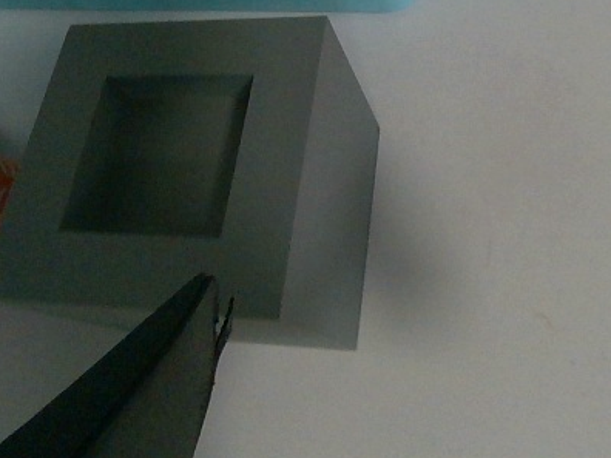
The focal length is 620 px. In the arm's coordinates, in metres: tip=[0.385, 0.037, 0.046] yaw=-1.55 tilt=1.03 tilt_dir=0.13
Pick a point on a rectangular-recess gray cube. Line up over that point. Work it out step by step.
Rectangular-recess gray cube: pixel (198, 145)
Where the gripper would land: (477, 381)
Offset right in the picture ≈ -0.080 m
Offset up in the picture ≈ 0.060 m
Picture right, in the arm's axes = (cos(yaw), sin(yaw)) = (cos(-1.55), sin(-1.55)) = (0.021, -1.000)
Picture up, in the arm's axes = (-sin(yaw), cos(yaw)) = (1.000, 0.021)
Move = offset right × picture right + offset up × picture up = -0.080 × (0.021, -1.000) + 0.060 × (1.000, 0.021) = (0.058, 0.081) m
Goal = tip + move = (0.385, 0.037) + (0.058, 0.081) = (0.443, 0.118) m
Distance to move = √(0.058² + 0.081²) = 0.100 m
Lined up to begin with (within 0.02 m)? 0.100 ≥ 0.02, so no
